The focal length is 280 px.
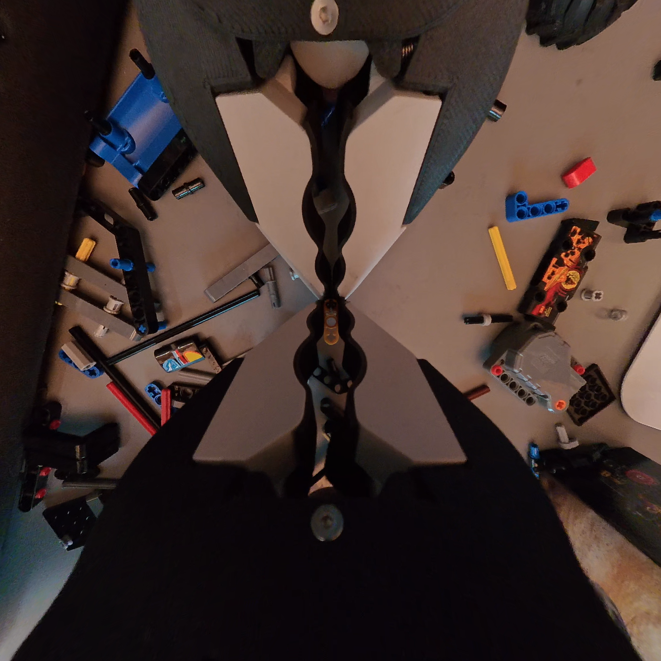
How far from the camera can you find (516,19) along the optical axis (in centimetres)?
6.2

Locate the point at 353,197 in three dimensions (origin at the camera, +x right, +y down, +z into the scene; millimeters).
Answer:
(8, -48, 100)

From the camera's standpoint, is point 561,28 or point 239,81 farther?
point 561,28

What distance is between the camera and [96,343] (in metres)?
0.159

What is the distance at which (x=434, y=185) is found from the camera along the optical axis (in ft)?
0.306

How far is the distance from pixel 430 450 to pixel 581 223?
0.575ft

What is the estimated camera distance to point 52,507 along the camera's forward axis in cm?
17.4

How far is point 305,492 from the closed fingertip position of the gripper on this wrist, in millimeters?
121

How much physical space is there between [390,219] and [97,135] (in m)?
0.148

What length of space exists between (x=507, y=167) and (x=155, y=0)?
0.168m

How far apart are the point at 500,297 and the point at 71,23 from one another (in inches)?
9.56

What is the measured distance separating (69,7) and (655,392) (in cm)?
37.8

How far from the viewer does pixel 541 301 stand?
0.543 ft

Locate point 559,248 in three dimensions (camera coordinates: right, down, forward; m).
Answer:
(0.132, -0.048, 0.160)

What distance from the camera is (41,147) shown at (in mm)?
120

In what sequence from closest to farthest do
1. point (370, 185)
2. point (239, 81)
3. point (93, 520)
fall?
1. point (239, 81)
2. point (370, 185)
3. point (93, 520)

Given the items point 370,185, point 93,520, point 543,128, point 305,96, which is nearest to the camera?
point 370,185

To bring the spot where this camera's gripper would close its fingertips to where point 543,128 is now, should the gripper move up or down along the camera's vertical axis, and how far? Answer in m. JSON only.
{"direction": "up", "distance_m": 0.096}

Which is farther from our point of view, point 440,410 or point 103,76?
point 103,76

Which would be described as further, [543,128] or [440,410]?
[543,128]

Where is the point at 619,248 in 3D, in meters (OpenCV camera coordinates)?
(0.177, -0.050, 0.170)

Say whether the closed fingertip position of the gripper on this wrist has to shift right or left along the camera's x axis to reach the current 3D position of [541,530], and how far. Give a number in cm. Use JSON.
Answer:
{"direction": "right", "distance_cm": 3.9}

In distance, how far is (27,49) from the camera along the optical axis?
111 mm

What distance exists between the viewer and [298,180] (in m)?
0.094

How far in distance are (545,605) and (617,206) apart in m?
0.219

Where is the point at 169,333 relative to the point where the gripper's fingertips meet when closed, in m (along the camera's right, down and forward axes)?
(-0.091, 0.016, 0.004)

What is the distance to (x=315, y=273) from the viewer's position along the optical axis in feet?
0.419
